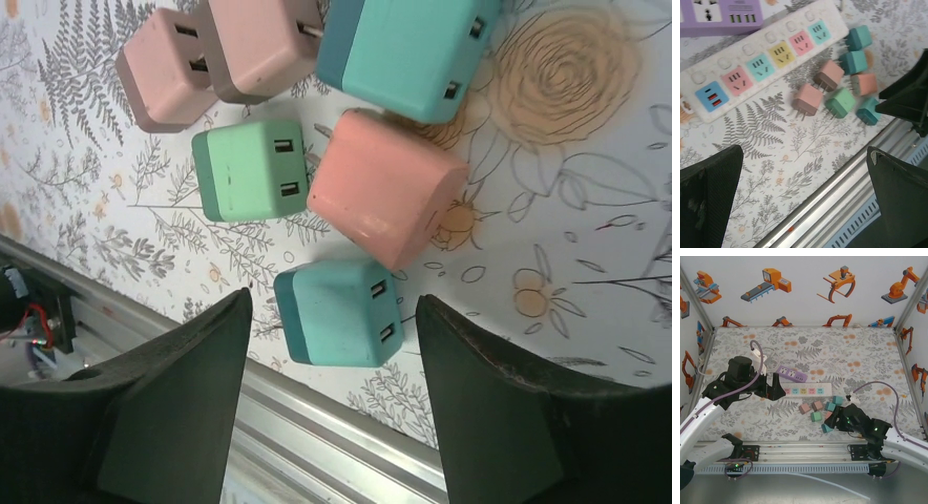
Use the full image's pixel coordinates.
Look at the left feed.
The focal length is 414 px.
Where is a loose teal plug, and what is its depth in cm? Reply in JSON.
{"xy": [341, 315], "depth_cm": 15.8}
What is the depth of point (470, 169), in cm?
14.2
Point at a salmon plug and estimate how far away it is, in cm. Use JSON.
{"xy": [386, 187], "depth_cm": 13.2}
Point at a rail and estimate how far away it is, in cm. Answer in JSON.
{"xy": [315, 415], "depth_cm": 21.9}
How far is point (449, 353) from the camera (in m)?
0.107
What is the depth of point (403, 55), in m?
0.119
